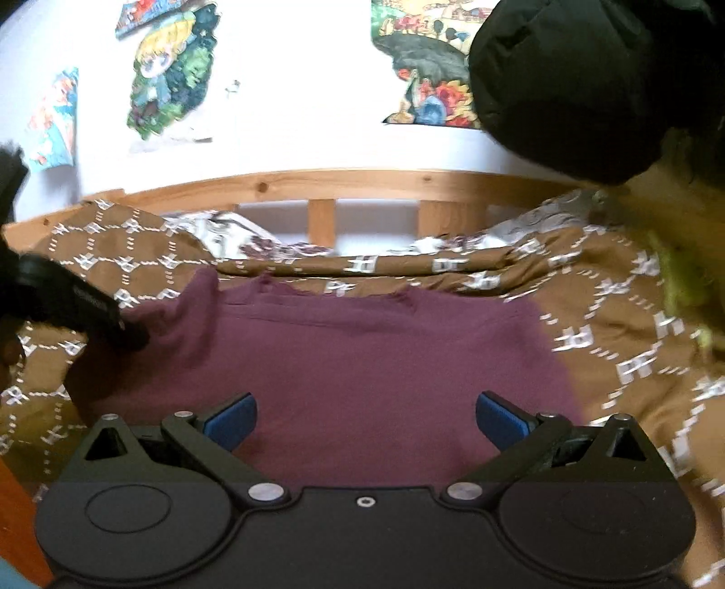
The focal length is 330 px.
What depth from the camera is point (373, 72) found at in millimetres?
516

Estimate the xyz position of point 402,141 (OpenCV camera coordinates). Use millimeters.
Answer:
(67, -311, 561)

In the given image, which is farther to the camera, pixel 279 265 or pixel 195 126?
pixel 195 126

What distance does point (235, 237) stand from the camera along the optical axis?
0.546 m

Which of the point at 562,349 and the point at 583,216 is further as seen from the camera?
the point at 583,216

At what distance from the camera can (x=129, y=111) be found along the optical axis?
0.556m

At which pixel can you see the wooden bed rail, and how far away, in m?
(345, 181), 0.536 m

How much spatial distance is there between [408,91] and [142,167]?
605 millimetres

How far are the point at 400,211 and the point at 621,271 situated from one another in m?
0.384

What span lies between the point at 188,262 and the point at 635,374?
56.4 cm

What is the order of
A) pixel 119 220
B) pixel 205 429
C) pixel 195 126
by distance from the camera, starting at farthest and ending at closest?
pixel 195 126
pixel 119 220
pixel 205 429

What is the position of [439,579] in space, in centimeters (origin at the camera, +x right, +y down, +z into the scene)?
(1.0, 3.7, 3.5)

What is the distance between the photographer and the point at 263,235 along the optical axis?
58.1 centimetres

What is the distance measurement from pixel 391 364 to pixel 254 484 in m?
0.232

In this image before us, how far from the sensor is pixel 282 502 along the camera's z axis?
0.172 feet

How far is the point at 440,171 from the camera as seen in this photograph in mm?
517

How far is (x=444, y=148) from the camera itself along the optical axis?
55.9 centimetres

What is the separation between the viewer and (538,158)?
12.72 inches
